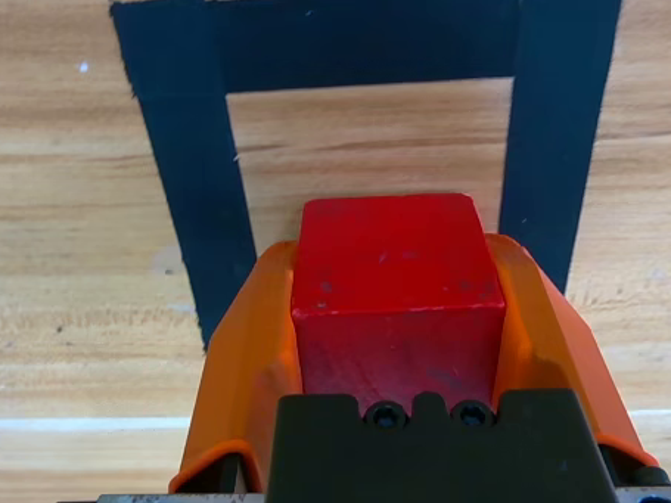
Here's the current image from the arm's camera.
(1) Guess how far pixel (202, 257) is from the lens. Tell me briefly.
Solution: From the lens, pixel (202, 257) is about 15.5 cm away.
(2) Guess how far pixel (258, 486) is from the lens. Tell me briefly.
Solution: From the lens, pixel (258, 486) is about 8.9 cm away.
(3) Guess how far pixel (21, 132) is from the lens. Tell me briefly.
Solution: From the lens, pixel (21, 132) is about 13.5 cm away.
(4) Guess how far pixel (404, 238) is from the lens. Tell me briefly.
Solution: From the lens, pixel (404, 238) is about 12.5 cm away.
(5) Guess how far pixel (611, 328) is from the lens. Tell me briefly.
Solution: From the lens, pixel (611, 328) is about 16.2 cm away.
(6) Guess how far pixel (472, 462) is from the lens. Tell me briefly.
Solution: From the lens, pixel (472, 462) is about 7.0 cm away.
